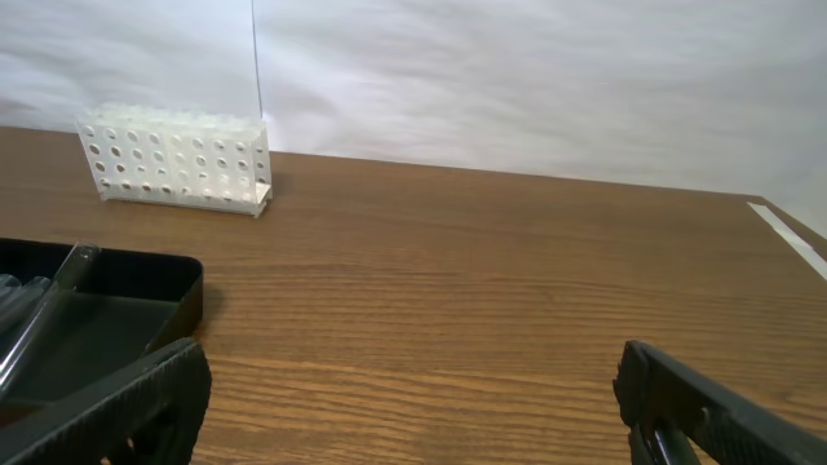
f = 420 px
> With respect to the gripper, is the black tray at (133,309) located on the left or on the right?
left
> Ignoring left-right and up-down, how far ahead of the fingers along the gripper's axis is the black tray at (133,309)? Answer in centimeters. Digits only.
18.9
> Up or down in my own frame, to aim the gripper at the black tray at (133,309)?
down
